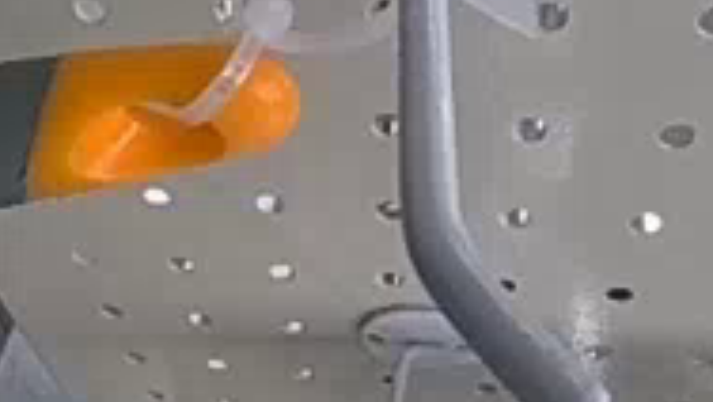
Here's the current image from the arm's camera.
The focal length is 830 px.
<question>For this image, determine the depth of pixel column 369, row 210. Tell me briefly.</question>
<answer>Pixel column 369, row 210 sits 19.9 centimetres from the camera.</answer>
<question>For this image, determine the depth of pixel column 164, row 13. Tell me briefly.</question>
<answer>Pixel column 164, row 13 has a depth from the camera of 15.8 centimetres.</answer>
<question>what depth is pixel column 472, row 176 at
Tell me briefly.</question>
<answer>From the lens, pixel column 472, row 176 is about 18.6 centimetres away.</answer>
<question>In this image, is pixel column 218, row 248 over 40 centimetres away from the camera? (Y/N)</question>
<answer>N.</answer>
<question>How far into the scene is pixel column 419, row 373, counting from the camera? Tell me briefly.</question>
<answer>Measured from the camera, pixel column 419, row 373 is 26.0 centimetres away.</answer>
